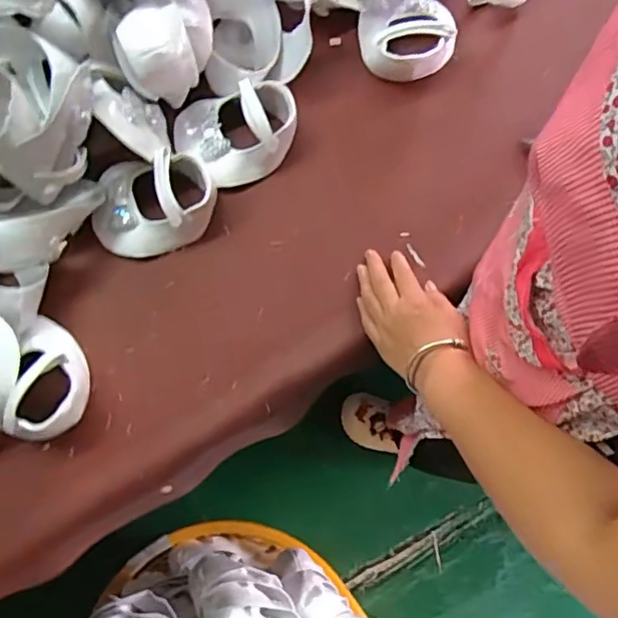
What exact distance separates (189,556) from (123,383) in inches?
18.35

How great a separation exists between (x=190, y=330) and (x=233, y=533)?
0.525 metres

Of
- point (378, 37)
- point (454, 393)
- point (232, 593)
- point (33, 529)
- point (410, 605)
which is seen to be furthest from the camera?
point (410, 605)

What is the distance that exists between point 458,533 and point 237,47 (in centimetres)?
104.6

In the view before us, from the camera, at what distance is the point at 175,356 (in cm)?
61.4

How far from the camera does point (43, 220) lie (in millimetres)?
571

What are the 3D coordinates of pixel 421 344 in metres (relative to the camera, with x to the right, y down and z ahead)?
(0.103, 0.032, 0.537)

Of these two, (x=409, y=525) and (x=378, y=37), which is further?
(x=409, y=525)

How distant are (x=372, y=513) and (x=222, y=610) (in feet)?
1.810

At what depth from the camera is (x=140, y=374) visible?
609 mm

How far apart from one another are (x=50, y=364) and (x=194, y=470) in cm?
18.2

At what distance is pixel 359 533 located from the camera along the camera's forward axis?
1255 millimetres

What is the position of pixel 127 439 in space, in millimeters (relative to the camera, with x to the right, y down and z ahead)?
(-179, 128, 572)

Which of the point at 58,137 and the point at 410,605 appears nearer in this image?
the point at 58,137

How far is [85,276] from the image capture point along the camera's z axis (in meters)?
0.643

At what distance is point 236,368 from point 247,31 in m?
0.408

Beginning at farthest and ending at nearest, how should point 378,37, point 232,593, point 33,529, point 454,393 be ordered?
point 232,593, point 378,37, point 33,529, point 454,393

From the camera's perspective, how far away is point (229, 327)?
2.052ft

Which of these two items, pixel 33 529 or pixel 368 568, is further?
pixel 368 568

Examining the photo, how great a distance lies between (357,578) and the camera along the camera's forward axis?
1219mm

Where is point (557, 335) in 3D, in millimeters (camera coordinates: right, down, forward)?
(174, 18, 409)

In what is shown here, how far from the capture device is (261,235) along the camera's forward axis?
2.174ft

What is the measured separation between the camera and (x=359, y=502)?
127.6 cm
